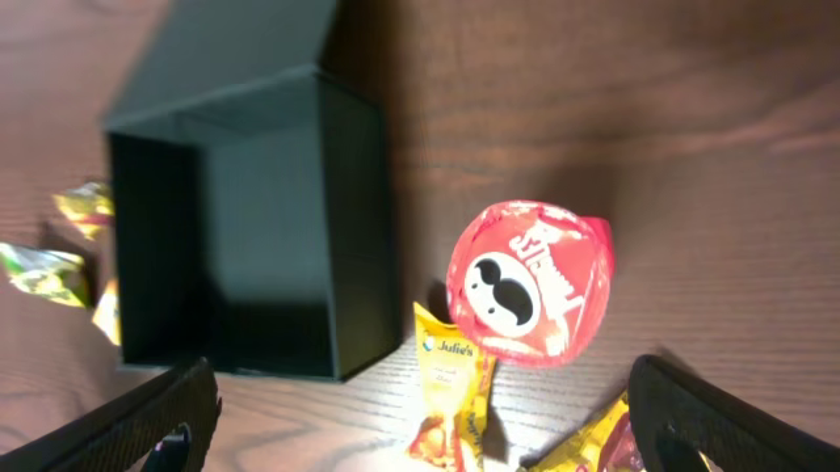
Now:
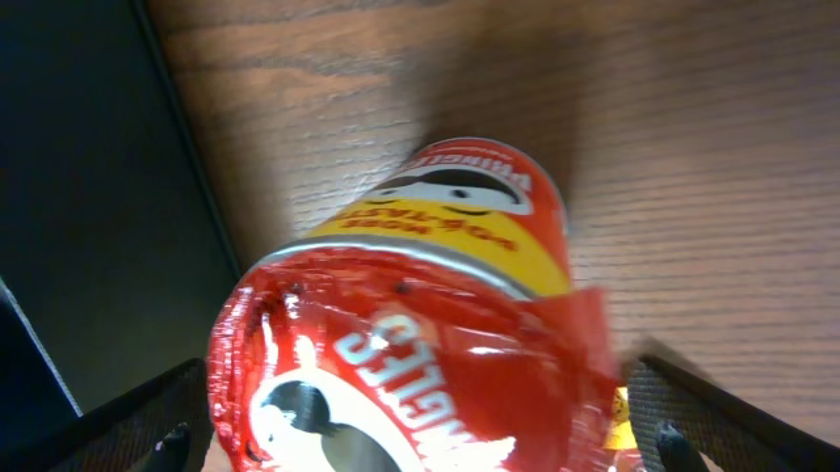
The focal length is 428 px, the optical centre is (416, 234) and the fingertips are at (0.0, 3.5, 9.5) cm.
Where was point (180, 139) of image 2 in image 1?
[387, 202]
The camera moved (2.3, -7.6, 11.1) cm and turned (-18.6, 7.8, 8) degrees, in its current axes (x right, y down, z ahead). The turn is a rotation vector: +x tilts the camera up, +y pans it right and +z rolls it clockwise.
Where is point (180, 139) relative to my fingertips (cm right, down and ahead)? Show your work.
Same point in image 1: (387, 202)
Lens distortion: small
Without the rotation = (387, 202) rotated by (18.6, -7.8, -8) degrees = (307, 61)
Parallax in x = 307 - 180 = 127 px
Pixels from centre = 307 - 416 = -109 px
Depth = (focal length * move right - pixels from centre * move ahead) / parallax = (428 * 2.3 - (-109) * 11.1) / 127 = (984.4 - (-1209.9)) / 127 = 2194.3 / 127 = 17.3 cm
Right of the camera = (x - centre x) * depth / focal length = (180 - 416) * 17.3 / 428 = -9.5 cm
Down from the camera = (y - centre y) * depth / focal length = (139 - 234) * 17.3 / 428 = -3.8 cm
Offset = (right, down, depth) - fingertips = (-9.5, -3.8, 17.3) - (0.0, 3.5, 9.5) = (-9.5, -7.3, 7.8) cm
Between the fingers? no
